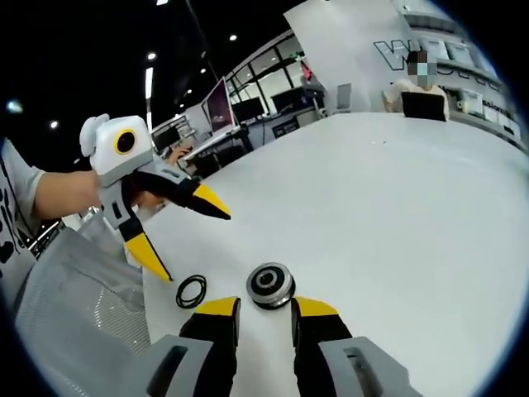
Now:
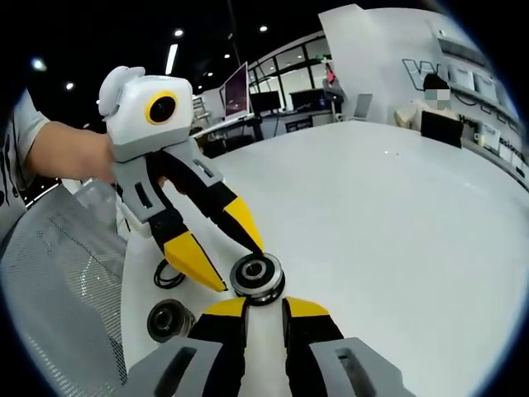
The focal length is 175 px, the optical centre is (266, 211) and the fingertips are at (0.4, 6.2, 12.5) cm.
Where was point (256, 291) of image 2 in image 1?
[270, 297]
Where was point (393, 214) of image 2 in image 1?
[387, 203]
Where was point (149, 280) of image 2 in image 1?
[171, 303]
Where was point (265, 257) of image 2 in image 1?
[275, 266]
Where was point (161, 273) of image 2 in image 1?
[182, 294]
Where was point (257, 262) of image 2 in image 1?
[268, 272]
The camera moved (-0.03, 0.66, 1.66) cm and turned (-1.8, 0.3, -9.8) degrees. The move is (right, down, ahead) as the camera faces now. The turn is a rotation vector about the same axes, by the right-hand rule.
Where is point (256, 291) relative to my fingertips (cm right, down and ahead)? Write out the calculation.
In image 1: (270, 297)
Lens distortion: small
Corrected for the turn = (270, 297) rotated by (1.8, -0.3, 9.8) degrees = (255, 290)
Shift in x = 255 - 256 = -1 px, too small to triangulate
Estimated depth ≈ 11.4 cm
Right of the camera ≈ -0.7 cm
Down from the camera ≈ 5.6 cm
From the fingertips = (right, down, depth) - fingertips = (-0.7, 5.6, 11.4) - (0.4, 6.2, 12.5) = (-1.1, -0.6, -1.1) cm
Would the fingertips close on that exact spot? yes
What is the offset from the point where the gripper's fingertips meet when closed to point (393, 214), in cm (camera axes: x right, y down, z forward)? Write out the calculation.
In image 1: (387, 203)
Lens distortion: too large to triangulate
Estimated depth ≈ 17.1 cm
Right of the camera ≈ 15.5 cm
Down from the camera ≈ 0.4 cm
From the fingertips = (right, down, depth) - fingertips = (15.5, 0.4, 17.1) - (0.4, 6.2, 12.5) = (15.1, -5.8, 4.6) cm
Would the fingertips close on that exact spot? no
